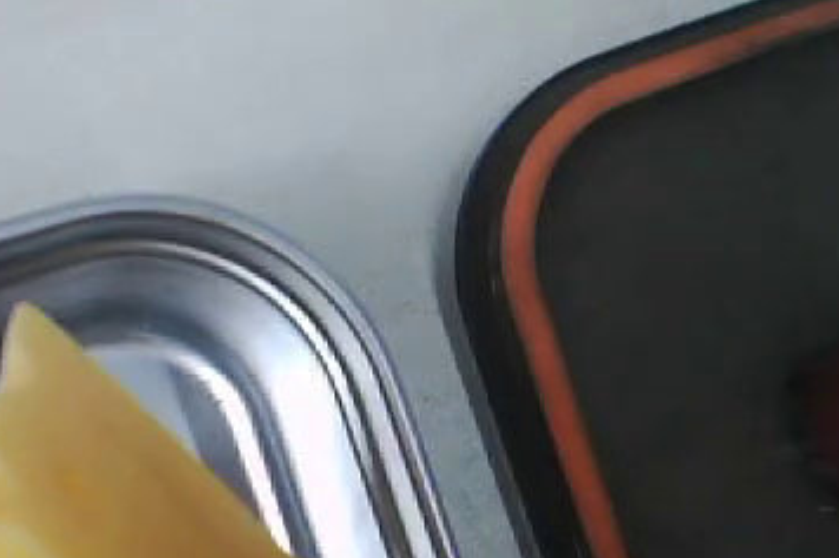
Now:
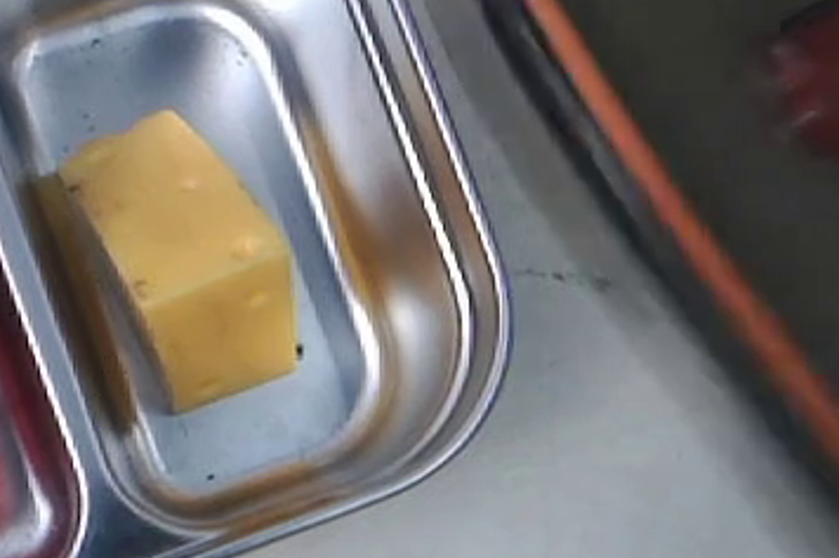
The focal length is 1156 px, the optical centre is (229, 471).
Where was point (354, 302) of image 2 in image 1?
out of view
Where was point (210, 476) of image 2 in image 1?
out of view
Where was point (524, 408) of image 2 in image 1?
out of view
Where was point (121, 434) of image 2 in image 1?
out of view
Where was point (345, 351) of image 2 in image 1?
out of view
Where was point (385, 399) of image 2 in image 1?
out of view
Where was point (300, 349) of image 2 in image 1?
out of view
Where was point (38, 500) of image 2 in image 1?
out of view
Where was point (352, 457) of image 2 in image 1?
out of view
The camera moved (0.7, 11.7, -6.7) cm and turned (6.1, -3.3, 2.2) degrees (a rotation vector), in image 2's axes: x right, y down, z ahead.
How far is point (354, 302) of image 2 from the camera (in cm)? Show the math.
Same point in image 1: out of view, so can't triangulate
Estimated depth ≈ 28.7 cm
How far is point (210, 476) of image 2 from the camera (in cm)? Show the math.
Same point in image 1: out of view, so can't triangulate
Estimated depth ≈ 28.2 cm
